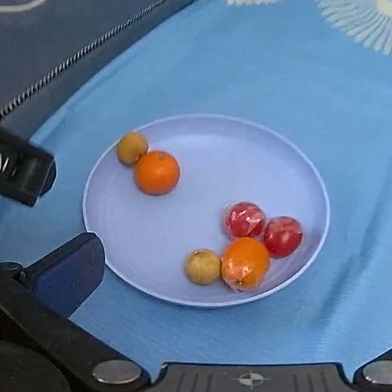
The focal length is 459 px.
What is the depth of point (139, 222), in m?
0.36
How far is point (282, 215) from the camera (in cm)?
37.4
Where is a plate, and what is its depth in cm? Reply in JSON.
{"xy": [257, 143], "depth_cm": 42.4}
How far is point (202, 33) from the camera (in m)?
0.60
